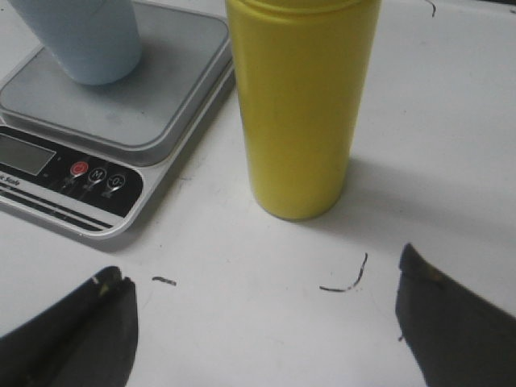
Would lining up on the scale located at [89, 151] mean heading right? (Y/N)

N

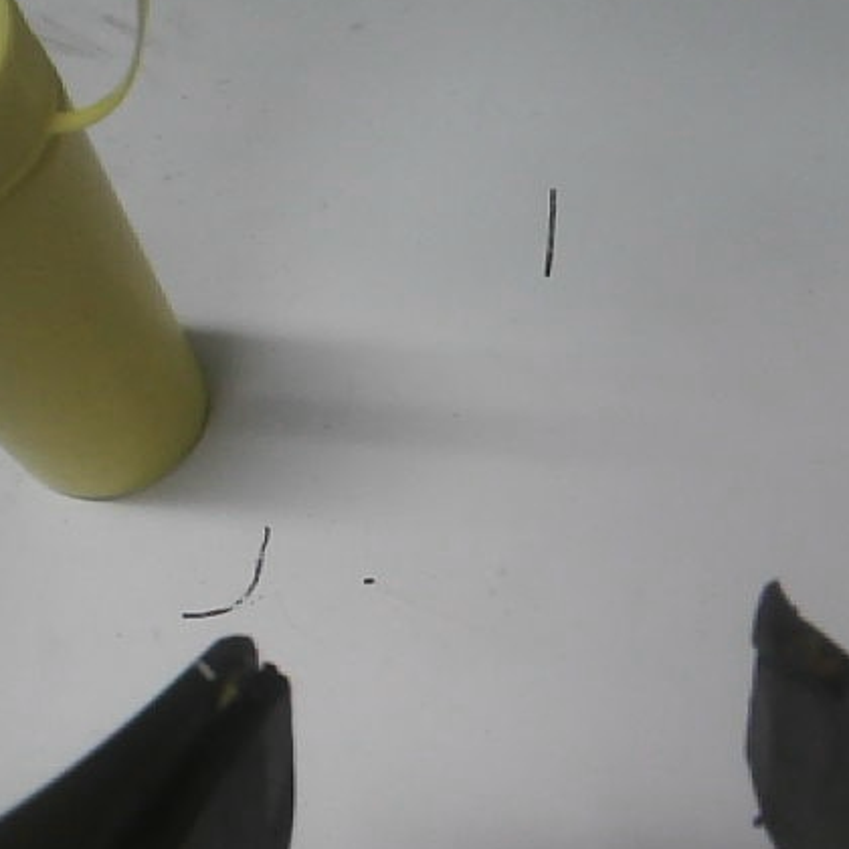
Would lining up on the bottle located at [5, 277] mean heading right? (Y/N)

N

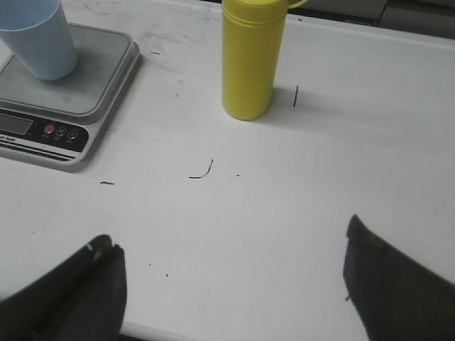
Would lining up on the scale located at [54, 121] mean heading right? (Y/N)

N

